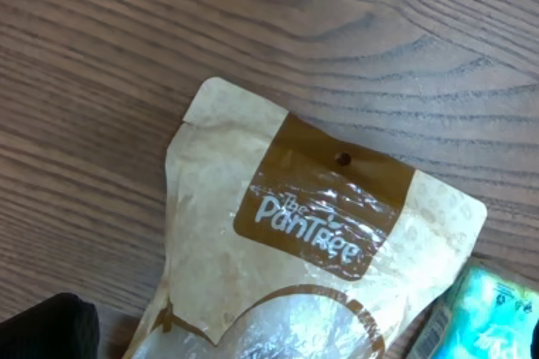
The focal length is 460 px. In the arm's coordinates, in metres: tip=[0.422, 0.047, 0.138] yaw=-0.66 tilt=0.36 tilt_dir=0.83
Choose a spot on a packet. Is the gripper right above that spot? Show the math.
Packet: pixel (320, 236)
Where the gripper would land: (301, 206)
Offset right in the image ≈ 0.009 m
Offset up in the image ≈ -0.015 m
Image right, in the arm's axes = (cos(yaw), sin(yaw)) = (cos(-0.66), sin(-0.66)) = (0.790, -0.613)
Image up, in the arm's axes = (-sin(yaw), cos(yaw)) = (0.613, 0.790)
Move = offset right * image right + offset up * image up = 0.009 * (0.790, -0.613) + (-0.015) * (0.613, 0.790) = (-0.002, -0.017) m
Goal = tip + move = (0.422, 0.047) + (-0.002, -0.017) = (0.420, 0.030) m
Distance to move = sqrt((-0.002)^2 + (-0.017)^2) = 0.017 m
Lined up (within 0.02 m)? 0.017 < 0.02, so yes
